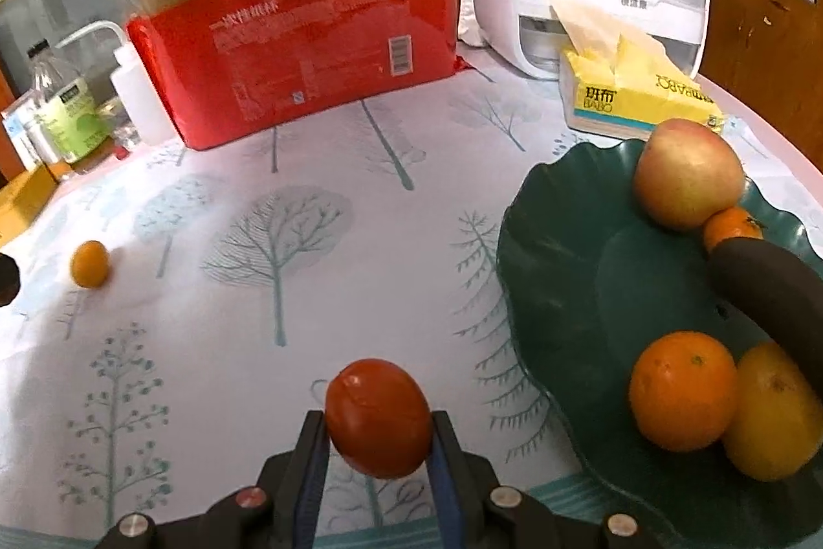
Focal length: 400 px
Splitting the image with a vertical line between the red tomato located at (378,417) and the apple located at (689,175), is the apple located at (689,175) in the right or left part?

right

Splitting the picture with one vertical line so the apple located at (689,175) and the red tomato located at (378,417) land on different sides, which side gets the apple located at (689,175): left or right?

right

